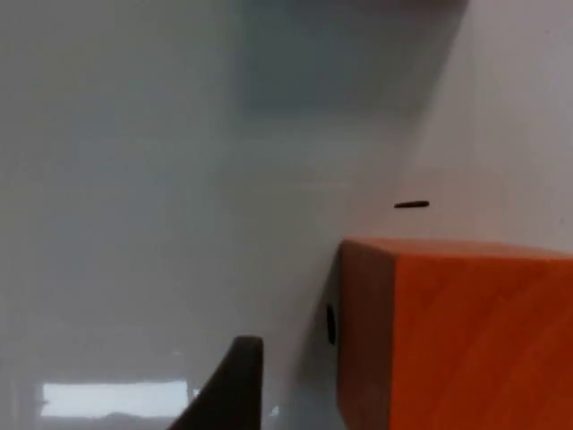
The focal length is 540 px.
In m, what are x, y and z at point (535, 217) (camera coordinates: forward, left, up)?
(0.170, -0.077, 0.004)

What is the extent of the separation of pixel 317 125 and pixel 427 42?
0.041m

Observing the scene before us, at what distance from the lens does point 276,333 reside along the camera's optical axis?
0.161 m

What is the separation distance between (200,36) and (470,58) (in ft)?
0.263

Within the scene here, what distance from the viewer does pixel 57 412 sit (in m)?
0.154

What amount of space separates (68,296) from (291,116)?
3.19 inches

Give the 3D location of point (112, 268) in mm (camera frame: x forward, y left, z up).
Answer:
(154, 49, -10)

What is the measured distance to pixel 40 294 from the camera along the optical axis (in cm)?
15.2

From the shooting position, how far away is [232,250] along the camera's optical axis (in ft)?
0.519

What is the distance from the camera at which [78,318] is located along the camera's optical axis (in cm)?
15.4

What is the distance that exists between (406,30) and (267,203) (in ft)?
0.216

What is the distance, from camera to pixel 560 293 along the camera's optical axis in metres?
0.110

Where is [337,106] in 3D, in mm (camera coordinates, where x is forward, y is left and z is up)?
(161, -15, 37)

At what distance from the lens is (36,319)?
0.501 ft

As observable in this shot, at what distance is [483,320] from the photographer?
0.107 m

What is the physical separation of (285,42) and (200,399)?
0.109m

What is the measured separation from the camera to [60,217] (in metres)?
0.152

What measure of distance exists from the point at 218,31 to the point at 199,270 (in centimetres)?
6.8
